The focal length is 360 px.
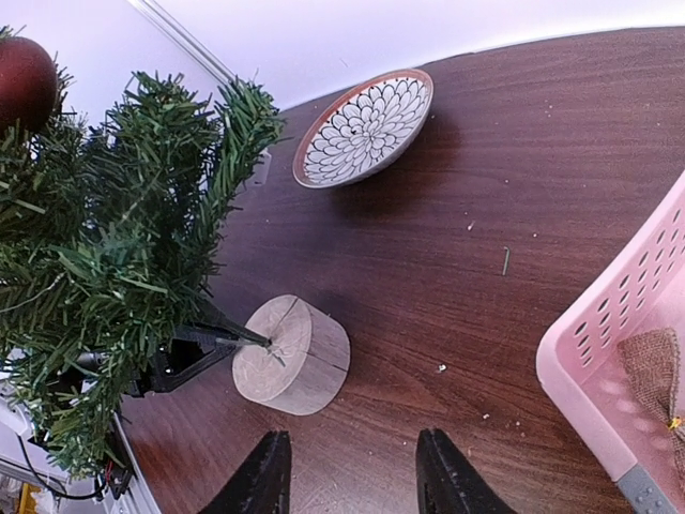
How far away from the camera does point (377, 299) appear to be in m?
0.308

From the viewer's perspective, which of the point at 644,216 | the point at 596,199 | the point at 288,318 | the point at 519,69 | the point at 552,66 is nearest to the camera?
the point at 644,216

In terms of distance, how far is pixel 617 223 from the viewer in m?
0.205

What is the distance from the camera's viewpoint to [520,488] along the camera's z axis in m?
0.162

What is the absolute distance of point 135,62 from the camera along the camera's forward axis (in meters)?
0.612

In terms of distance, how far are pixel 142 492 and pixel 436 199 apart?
51.5 centimetres

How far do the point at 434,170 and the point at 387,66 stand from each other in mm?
317

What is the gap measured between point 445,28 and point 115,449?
0.821m

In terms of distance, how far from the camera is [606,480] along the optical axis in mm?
134

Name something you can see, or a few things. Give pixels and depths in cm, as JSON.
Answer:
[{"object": "stump", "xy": [294, 353], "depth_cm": 26.2}, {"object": "patterned bowl", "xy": [364, 129], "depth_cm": 45.8}]

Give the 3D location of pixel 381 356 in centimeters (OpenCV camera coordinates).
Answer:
(2.6, 7.9, 27.4)

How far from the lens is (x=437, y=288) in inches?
10.86

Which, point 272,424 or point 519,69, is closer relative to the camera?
point 272,424

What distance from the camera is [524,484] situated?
0.529 ft

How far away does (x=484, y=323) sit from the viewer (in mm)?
236

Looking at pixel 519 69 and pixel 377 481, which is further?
pixel 519 69

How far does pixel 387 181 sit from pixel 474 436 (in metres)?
0.272

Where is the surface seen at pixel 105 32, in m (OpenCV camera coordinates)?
(-0.515, -0.471, 0.549)
